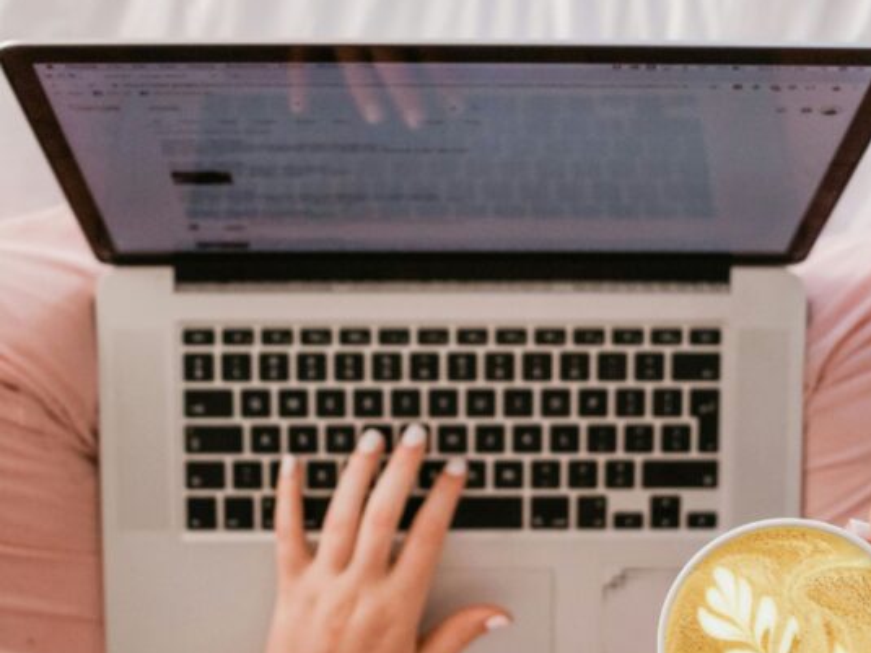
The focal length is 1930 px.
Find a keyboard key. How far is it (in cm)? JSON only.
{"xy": [679, 473], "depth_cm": 96.9}
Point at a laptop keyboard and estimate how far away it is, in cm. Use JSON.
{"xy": [469, 407], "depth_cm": 96.5}
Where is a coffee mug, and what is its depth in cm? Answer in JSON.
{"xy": [798, 637], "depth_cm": 74.4}
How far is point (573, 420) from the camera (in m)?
0.966
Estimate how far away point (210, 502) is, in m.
0.969
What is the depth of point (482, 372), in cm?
96.3
